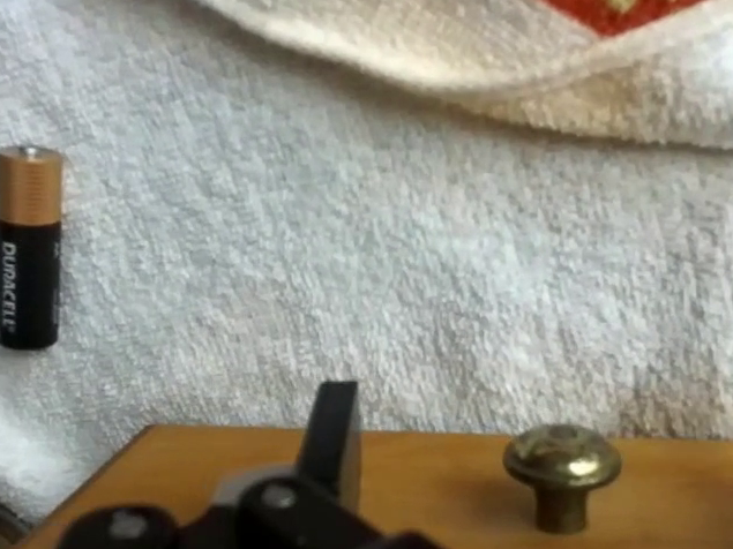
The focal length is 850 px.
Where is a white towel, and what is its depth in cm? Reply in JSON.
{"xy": [429, 261], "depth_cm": 19.0}
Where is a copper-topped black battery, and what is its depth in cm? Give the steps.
Pixel: (27, 271)
Edge pixels: (29, 145), (29, 350)
Size in pixels = 350 − 145 = 205 px
Real size ≈ 5.0 cm
Distance from the camera = focal length × real size ÷ size in pixels = 850 × 5.0 ÷ 205 = 20.7 cm
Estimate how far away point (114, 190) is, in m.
0.200
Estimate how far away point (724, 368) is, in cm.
18.5
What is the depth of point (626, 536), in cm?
15.3
